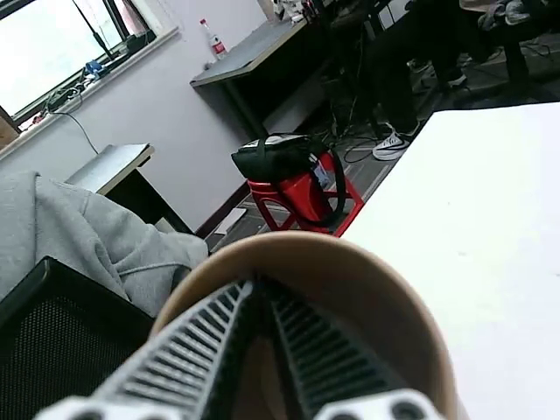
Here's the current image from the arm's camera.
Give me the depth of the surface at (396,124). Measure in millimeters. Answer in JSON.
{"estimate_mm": 1920}
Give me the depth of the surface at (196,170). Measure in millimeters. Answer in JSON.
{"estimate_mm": 2273}
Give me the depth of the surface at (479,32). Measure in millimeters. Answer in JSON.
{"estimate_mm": 1433}
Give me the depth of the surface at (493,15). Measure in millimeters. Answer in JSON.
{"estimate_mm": 1325}
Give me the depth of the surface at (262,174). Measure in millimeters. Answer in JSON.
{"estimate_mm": 1374}
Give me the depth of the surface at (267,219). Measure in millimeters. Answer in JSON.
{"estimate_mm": 1641}
